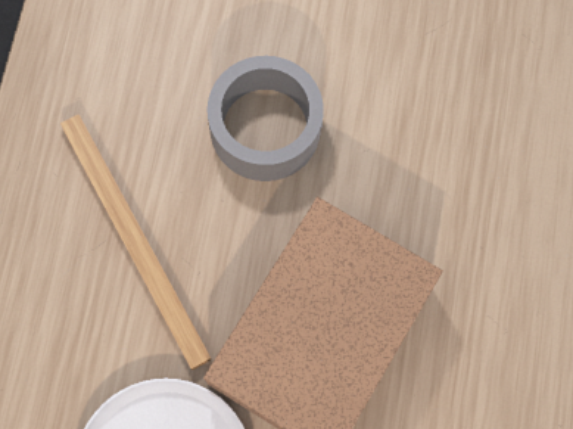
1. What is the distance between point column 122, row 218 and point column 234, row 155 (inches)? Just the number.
4.5
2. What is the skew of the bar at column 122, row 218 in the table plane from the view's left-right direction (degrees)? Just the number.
60
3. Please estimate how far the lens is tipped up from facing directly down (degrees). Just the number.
15
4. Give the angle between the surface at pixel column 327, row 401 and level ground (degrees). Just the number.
0
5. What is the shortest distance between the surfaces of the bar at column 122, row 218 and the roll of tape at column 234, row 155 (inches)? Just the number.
3.6
